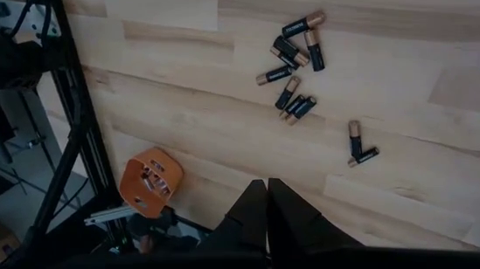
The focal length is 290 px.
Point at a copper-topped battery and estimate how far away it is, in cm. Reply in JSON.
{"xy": [309, 22], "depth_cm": 32.0}
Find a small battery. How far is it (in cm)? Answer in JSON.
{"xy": [294, 82], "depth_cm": 36.6}
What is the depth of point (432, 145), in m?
0.34
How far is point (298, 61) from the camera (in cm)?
34.9
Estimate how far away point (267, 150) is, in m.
0.45
